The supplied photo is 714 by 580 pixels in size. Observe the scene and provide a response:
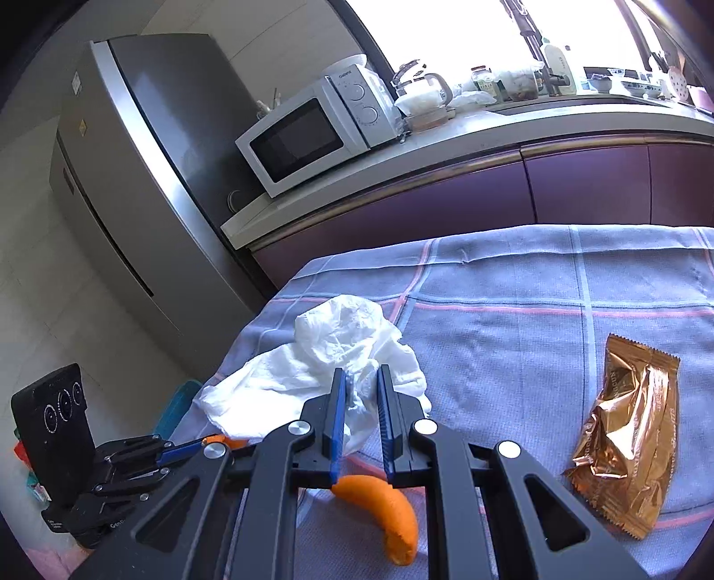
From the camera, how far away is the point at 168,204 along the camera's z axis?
1.823 ft

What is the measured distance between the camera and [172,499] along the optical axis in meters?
0.044

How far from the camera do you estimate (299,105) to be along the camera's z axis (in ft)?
1.914

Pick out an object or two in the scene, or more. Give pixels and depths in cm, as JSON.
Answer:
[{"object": "crumpled white tissue", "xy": [330, 357], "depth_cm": 12.5}]

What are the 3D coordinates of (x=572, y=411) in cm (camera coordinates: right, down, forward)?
(12.8, 6.1, 11.8)

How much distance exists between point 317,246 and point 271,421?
1.954 ft

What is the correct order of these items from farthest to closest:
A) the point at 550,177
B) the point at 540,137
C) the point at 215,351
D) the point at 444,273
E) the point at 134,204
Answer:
the point at 215,351
the point at 134,204
the point at 550,177
the point at 540,137
the point at 444,273

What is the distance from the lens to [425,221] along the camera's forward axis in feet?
1.789

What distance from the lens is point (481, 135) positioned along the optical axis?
1.293 feet

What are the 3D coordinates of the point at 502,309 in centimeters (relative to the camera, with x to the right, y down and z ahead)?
(11.7, 0.1, 20.2)

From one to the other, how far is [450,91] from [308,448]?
101.0 centimetres

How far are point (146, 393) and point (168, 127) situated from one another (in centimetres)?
131.5

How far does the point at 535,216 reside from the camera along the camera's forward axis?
462mm

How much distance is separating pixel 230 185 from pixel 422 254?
0.739m

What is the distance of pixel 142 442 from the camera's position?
0.497 ft

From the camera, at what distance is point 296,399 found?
12.1 cm

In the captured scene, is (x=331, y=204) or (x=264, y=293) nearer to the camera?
(x=331, y=204)

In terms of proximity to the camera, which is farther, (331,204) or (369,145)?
(369,145)
